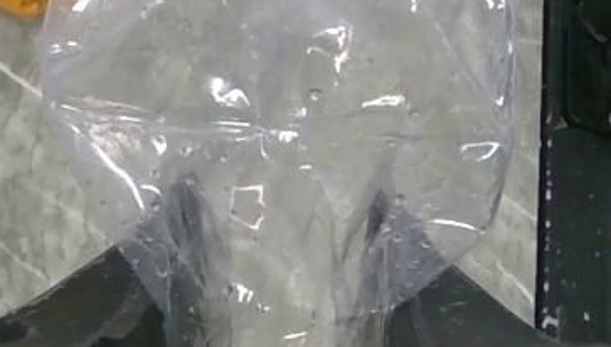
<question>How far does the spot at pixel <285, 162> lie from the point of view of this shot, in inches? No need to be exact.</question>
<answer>Estimated at 4 in.</answer>
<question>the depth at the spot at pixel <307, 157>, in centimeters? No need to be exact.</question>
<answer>It's 10 cm away.</answer>
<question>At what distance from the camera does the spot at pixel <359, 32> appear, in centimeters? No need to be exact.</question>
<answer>I'd say 11 cm.</answer>
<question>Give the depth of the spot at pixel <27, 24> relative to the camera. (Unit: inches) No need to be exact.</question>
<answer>The depth is 17 in.</answer>
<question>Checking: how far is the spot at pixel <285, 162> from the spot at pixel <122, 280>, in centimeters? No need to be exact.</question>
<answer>My estimate is 3 cm.</answer>
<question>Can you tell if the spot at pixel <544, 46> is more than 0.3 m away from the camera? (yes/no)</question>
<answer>yes</answer>
